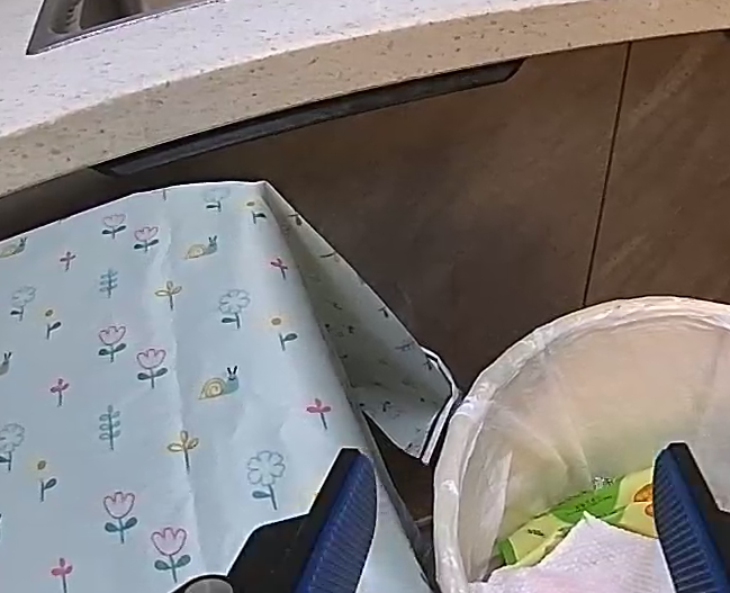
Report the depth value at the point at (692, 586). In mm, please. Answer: 89
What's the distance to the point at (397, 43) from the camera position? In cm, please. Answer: 42
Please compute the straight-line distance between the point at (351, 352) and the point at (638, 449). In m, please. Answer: 0.23
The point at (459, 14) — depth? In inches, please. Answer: 17
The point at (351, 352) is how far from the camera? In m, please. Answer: 0.54
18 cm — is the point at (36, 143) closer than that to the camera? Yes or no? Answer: no
